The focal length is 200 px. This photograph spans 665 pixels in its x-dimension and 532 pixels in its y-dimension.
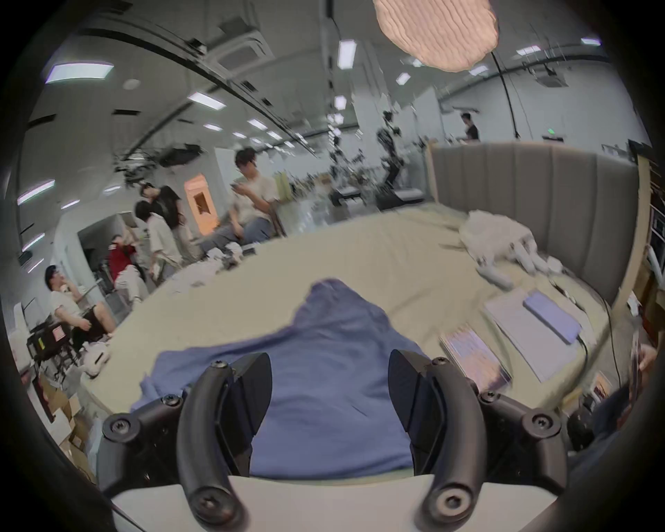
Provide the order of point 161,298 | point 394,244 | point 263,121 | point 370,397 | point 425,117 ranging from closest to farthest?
point 370,397, point 394,244, point 161,298, point 425,117, point 263,121

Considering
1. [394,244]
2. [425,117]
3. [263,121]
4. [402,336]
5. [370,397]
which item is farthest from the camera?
[263,121]

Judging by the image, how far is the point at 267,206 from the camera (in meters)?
1.644

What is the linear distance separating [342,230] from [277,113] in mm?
7809

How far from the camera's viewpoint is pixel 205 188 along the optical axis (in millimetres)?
6053

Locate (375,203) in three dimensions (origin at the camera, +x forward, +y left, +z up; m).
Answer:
(2.796, -0.643, 0.944)

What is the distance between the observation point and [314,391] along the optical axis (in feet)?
0.936

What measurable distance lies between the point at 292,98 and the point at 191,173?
4.809 metres

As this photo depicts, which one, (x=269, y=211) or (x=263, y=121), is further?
(x=263, y=121)

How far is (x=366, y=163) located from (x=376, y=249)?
376.7cm

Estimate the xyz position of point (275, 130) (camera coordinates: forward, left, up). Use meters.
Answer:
(6.193, 2.184, 5.237)

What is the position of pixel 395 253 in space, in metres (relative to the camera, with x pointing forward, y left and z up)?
(0.658, -0.215, 0.045)

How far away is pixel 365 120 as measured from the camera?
4754mm

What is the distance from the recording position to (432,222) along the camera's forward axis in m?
0.818

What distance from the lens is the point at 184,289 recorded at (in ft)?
2.737

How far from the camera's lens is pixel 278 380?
0.318 meters

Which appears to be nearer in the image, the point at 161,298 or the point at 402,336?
the point at 402,336

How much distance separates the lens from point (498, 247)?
0.459 meters

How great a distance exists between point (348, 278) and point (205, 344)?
45.7cm

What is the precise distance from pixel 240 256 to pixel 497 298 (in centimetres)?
113.3

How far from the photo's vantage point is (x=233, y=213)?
1.581 metres

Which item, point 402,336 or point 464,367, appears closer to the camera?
point 464,367

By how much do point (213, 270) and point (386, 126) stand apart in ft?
9.175
